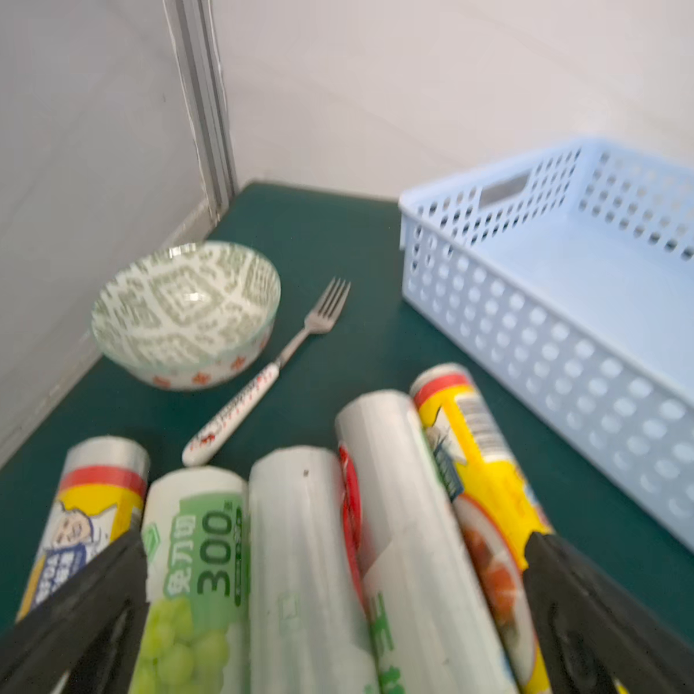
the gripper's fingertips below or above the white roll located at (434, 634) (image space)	above
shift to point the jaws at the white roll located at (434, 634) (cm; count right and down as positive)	+3.2, +6.2
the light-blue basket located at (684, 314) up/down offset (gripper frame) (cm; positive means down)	+3.9
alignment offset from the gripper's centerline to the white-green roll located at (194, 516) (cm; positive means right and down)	-6.2, +4.7
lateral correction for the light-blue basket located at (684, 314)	right
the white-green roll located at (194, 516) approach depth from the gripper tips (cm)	5.1
